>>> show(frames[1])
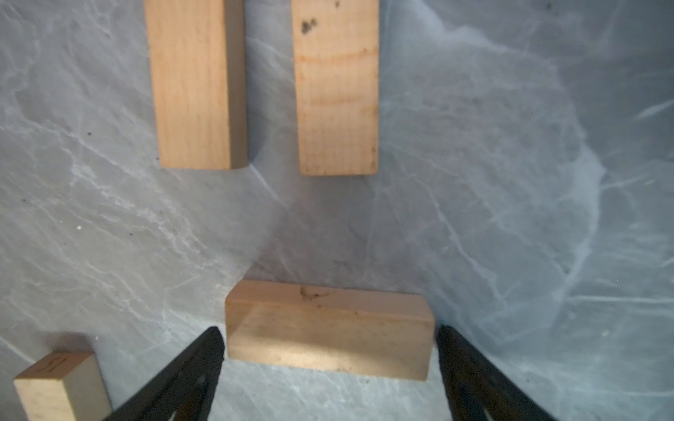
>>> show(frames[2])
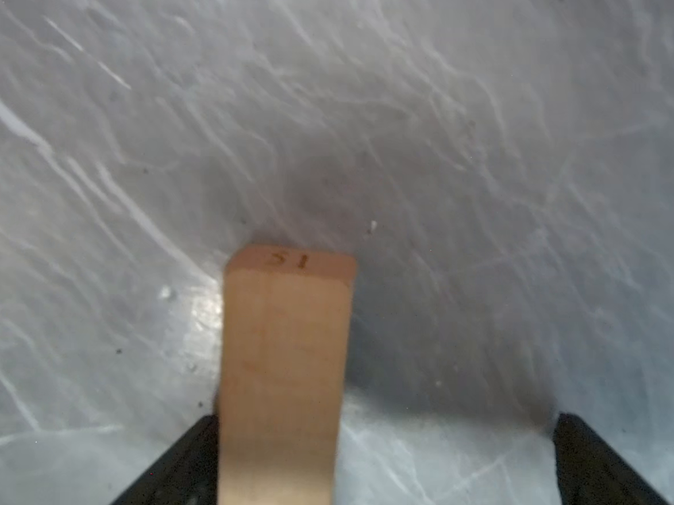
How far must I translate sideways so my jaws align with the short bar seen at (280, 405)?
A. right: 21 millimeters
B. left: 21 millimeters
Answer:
B
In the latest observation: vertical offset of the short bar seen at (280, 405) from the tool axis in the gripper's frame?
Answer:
Up: 19 millimeters
